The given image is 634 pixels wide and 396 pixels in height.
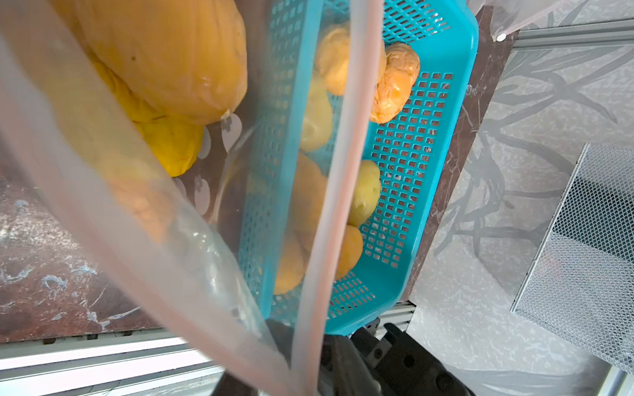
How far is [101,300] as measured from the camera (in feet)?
0.722

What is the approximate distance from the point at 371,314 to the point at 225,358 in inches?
12.67

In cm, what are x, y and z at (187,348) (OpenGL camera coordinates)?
(-14.8, -16.0, -29.0)

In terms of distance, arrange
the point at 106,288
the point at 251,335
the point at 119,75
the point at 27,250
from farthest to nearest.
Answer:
the point at 106,288 → the point at 27,250 → the point at 119,75 → the point at 251,335

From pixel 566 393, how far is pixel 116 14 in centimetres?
88.5

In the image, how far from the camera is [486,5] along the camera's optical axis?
51.3 cm

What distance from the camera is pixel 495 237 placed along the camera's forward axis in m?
0.716

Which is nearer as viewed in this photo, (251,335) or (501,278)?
(251,335)

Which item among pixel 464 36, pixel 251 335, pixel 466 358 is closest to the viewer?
pixel 251 335

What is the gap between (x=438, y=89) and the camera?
1.160ft

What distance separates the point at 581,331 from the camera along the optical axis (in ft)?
1.817

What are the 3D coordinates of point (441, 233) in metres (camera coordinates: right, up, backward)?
(0.350, -0.094, -0.791)

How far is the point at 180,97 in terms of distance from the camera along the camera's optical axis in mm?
125

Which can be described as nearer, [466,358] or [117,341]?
[117,341]

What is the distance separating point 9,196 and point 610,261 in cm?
82.0

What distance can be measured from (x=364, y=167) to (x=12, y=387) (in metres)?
0.389

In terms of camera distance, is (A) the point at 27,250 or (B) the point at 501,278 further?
(B) the point at 501,278

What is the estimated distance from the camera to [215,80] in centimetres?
12.7

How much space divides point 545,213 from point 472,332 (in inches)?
12.58

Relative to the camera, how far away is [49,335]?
200mm

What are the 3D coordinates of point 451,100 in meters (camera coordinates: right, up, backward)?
(0.164, 0.114, -0.347)

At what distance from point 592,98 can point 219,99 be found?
868 millimetres

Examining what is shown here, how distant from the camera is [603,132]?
25.13 inches
